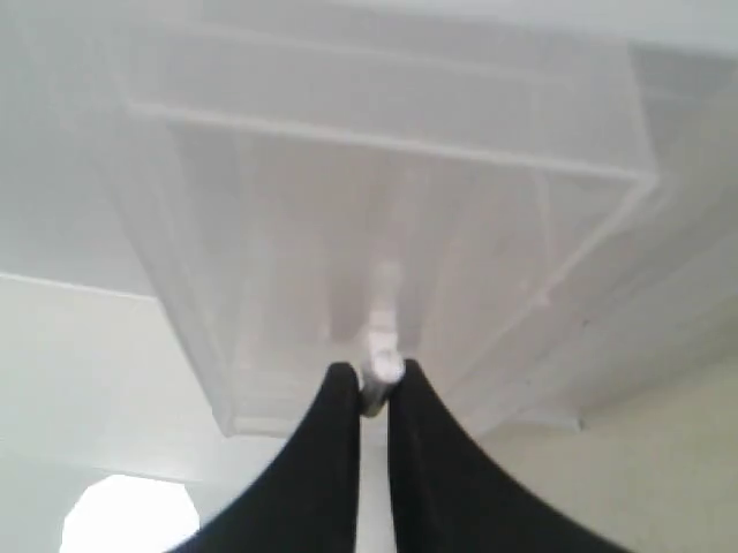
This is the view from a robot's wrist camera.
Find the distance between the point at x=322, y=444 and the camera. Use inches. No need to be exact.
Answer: 3in
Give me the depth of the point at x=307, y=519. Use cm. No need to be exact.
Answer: 6cm
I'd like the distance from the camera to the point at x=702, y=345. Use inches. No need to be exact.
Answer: 10in
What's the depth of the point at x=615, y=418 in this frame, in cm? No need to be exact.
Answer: 33cm
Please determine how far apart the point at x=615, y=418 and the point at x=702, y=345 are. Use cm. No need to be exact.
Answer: 8cm
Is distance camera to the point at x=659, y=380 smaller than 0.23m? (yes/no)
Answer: no
